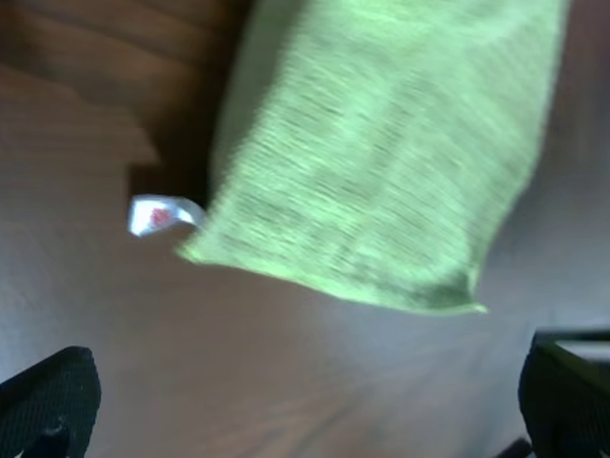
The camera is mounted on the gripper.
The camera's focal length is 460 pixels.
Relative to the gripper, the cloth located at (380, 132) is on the right.
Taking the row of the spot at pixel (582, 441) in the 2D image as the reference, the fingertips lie above it.
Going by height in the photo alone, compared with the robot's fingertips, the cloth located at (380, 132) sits higher.
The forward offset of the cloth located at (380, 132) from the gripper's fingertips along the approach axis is 7 inches.
